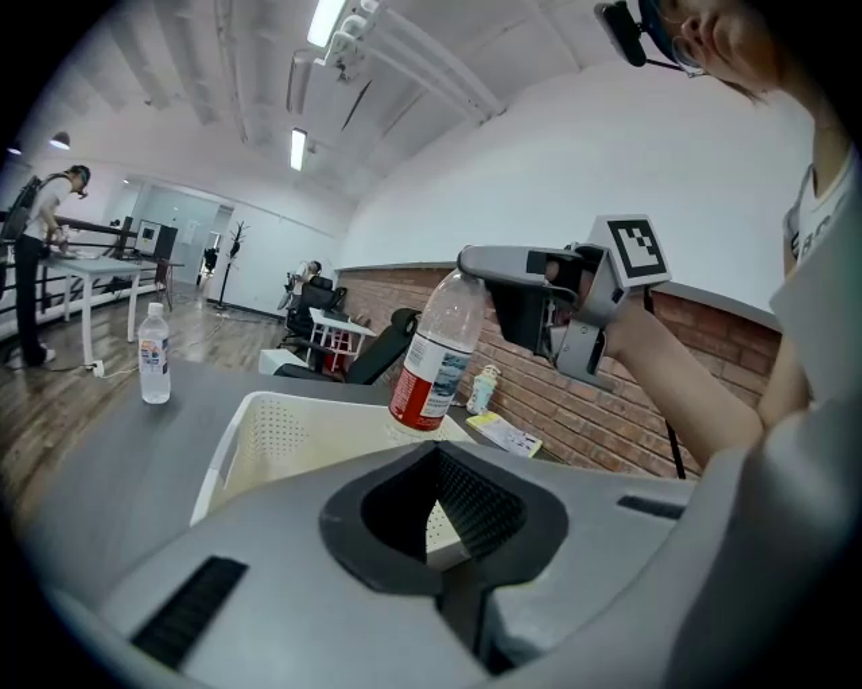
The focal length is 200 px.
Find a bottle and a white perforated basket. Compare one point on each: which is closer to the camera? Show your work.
Bottle: at (450, 323), depth ≈ 18.9 cm
White perforated basket: at (276, 436), depth ≈ 27.0 cm
Comparison: 18.9 < 27.0
Answer: bottle
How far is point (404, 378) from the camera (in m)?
0.21
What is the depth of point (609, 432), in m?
0.53
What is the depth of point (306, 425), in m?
0.29
